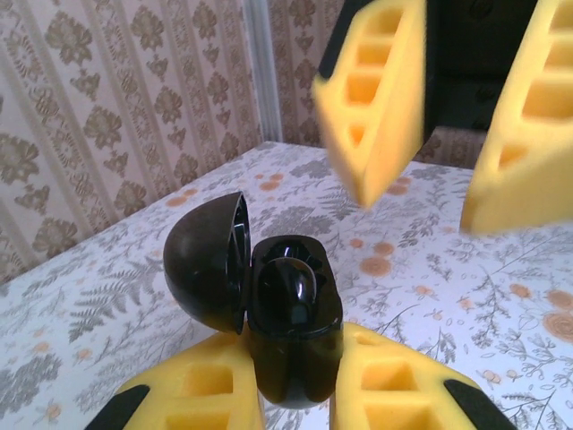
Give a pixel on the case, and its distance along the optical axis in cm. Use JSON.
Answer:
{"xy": [288, 349], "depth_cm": 6.5}

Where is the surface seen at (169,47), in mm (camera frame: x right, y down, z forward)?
(-227, -319, 657)

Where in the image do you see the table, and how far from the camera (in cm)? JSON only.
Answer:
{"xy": [98, 296], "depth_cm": 45.7}

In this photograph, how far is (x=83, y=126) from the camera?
0.558m

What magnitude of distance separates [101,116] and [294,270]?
622 millimetres

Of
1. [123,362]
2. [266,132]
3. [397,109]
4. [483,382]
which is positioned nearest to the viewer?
[397,109]

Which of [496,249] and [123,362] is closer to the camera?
[123,362]

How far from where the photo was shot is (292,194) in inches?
25.45

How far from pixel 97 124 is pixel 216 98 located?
0.281 meters

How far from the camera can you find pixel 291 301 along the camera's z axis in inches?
2.63

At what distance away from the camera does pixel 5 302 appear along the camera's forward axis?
466 millimetres

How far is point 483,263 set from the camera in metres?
0.434

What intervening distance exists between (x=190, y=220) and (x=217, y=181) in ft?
2.209

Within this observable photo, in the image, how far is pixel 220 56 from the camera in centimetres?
76.5

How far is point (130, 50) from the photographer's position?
595mm

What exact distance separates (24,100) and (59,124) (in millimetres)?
53

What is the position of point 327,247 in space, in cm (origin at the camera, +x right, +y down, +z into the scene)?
(5.4, 4.6, 49.8)

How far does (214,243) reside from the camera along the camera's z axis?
6.8 cm

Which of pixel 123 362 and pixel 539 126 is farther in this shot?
pixel 123 362
